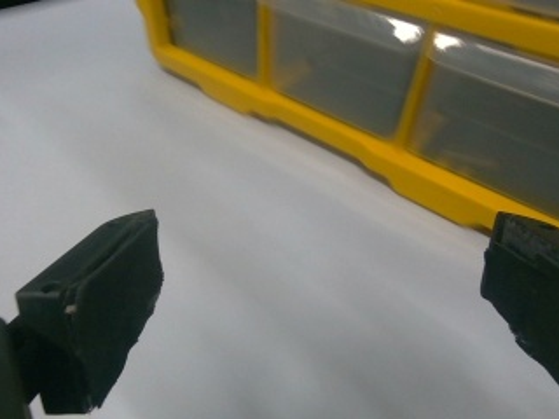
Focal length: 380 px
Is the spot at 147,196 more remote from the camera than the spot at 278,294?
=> Yes.
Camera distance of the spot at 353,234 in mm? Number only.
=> 233
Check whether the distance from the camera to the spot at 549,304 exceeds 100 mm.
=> No.
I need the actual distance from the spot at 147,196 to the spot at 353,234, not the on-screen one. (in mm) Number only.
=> 136
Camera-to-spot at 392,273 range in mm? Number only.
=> 214
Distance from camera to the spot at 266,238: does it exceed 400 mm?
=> No.
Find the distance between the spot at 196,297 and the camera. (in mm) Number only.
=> 201
